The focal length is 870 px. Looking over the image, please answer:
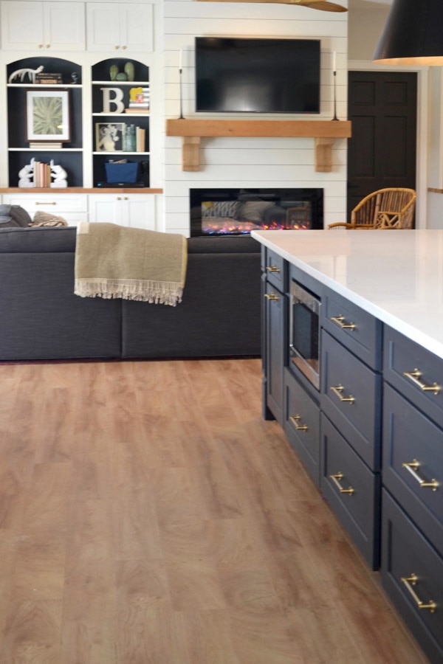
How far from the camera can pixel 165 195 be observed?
8.24 meters

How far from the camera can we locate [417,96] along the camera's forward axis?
9320mm

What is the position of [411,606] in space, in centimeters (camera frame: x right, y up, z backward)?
(44, -63, -200)

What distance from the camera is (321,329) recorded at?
2803 mm

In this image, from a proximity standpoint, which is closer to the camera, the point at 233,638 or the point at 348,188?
the point at 233,638

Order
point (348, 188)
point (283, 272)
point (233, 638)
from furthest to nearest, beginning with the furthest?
point (348, 188) > point (283, 272) > point (233, 638)

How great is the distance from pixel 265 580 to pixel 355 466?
40cm

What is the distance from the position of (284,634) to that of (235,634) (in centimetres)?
12

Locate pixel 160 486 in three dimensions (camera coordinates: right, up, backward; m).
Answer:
(-0.22, -0.56, -3.16)

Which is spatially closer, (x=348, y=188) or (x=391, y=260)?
(x=391, y=260)

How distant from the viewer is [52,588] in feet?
7.73

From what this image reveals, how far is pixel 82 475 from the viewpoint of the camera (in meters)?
3.28

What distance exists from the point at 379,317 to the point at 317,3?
3630mm

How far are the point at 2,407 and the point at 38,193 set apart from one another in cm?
467

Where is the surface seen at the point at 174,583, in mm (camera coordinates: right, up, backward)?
(-129, -692, -2389)

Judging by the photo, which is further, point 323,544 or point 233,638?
point 323,544

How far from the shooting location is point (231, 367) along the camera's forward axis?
510 centimetres

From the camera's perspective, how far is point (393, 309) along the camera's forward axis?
1.96m

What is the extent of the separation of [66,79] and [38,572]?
7.24m

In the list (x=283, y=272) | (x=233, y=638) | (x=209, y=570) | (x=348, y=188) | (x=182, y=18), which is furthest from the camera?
(x=348, y=188)

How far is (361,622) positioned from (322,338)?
0.94 meters

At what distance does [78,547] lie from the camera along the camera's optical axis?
2629 millimetres

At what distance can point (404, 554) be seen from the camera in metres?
2.04
